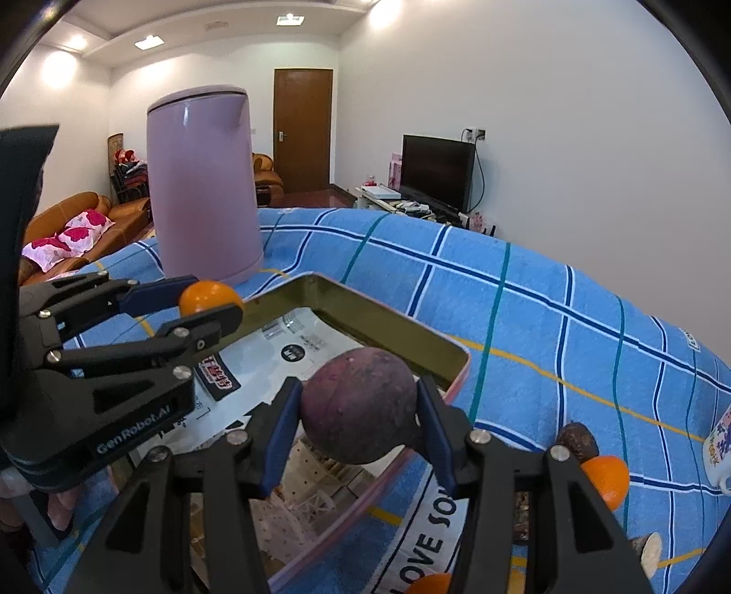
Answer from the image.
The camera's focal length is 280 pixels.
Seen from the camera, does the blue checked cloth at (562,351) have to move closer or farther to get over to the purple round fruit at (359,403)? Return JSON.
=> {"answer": "closer"}
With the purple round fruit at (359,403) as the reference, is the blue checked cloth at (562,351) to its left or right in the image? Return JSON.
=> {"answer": "right"}
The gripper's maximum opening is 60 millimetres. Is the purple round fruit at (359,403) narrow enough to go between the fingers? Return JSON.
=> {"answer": true}
